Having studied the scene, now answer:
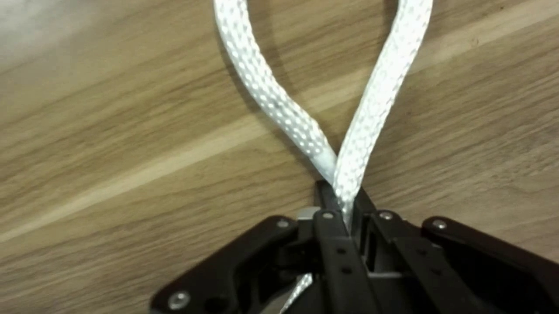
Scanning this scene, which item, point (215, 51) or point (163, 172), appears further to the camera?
point (163, 172)

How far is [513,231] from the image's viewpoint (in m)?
0.181

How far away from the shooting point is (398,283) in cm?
9.3

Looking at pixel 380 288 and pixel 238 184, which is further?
pixel 238 184

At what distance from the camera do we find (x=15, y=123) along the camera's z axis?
0.529 ft

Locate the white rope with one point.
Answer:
(270,96)

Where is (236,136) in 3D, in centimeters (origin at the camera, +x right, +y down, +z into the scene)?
(-2.3, -1.2, 16.4)

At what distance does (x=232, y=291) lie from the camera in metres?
0.089

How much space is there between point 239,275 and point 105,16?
0.130 meters

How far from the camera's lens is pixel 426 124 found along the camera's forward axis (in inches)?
6.37

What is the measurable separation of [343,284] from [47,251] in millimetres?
185

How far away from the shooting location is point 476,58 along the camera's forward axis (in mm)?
151

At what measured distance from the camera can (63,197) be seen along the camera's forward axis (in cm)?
17.5

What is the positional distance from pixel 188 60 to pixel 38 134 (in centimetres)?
8.7

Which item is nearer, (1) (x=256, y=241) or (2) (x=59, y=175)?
(1) (x=256, y=241)

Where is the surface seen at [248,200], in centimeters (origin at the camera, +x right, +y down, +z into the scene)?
(-1.8, 2.3, 17.6)

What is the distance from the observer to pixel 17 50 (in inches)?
5.90

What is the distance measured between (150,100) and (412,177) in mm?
141
